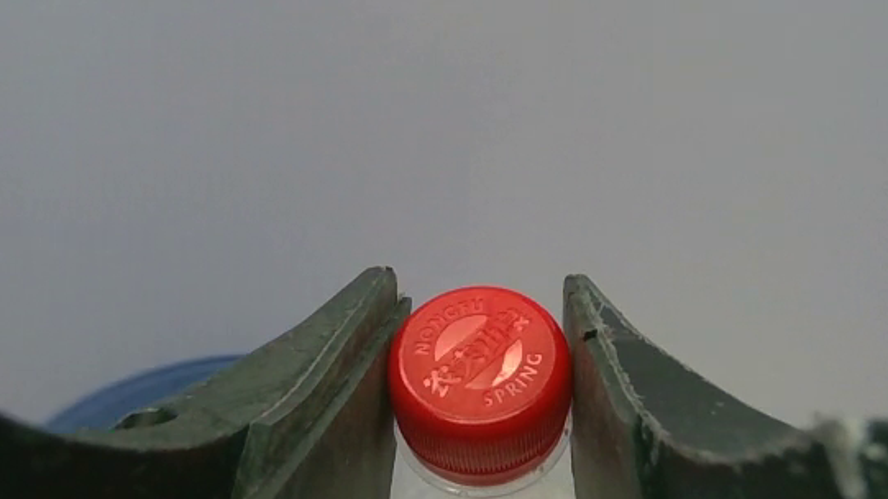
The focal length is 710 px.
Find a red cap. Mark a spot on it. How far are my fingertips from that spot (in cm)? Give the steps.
Where the fingertips would meet: pixel (480, 286), depth ≈ 14.9 cm
Red cap: pixel (481, 357), depth ≈ 11.0 cm
Forward = object depth - fingertip depth = 11.0 - 14.9 = -3.9 cm
Right of the fingertips ≈ 0.2 cm
Down from the fingertips ≈ 0.7 cm
Straight-line distance = √(forward² + right² + down²) = √((-3.9)² + 0.2² + 0.7²) = 4.0 cm
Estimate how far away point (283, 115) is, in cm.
58.8
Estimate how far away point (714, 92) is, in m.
0.633
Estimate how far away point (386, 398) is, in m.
0.125
